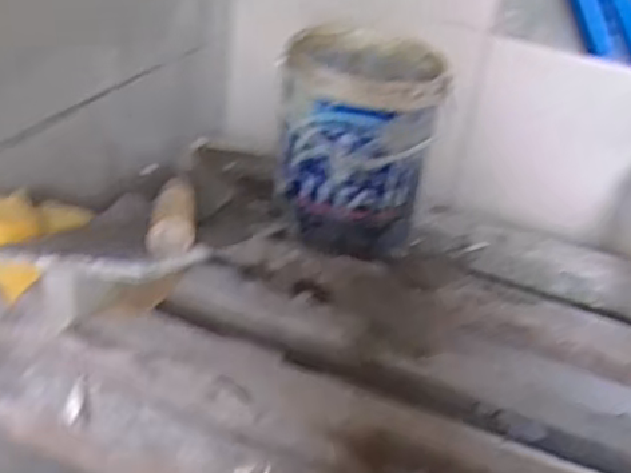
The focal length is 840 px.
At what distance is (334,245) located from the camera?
91.6 cm

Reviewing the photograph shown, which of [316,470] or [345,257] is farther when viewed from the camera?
[345,257]

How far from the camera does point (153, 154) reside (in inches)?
43.33

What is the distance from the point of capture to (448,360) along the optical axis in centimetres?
80.3

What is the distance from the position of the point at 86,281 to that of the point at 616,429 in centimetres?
47.9

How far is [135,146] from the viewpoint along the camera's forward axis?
1.052m

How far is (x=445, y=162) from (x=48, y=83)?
0.585m

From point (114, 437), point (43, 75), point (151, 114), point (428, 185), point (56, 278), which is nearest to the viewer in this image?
point (56, 278)

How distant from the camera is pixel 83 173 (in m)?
0.972

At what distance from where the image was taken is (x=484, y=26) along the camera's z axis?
1079 millimetres

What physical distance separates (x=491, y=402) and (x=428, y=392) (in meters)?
0.060

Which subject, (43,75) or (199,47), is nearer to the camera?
(43,75)

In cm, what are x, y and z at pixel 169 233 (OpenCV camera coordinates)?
(-11.6, -0.3, 67.0)

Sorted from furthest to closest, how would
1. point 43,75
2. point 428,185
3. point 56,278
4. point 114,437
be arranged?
point 428,185 > point 43,75 > point 114,437 > point 56,278

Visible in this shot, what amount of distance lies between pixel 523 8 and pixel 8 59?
2.295 ft

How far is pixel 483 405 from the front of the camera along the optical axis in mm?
770

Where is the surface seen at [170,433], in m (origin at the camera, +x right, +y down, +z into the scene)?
(-0.121, 0.165, 0.708)

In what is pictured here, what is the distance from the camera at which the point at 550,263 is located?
96.2cm

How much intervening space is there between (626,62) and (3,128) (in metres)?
0.776

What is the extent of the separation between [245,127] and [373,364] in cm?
58.7

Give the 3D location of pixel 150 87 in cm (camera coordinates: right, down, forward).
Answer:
(-20.3, -18.4, 104.4)

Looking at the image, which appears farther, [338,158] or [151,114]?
[151,114]

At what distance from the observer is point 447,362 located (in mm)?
802
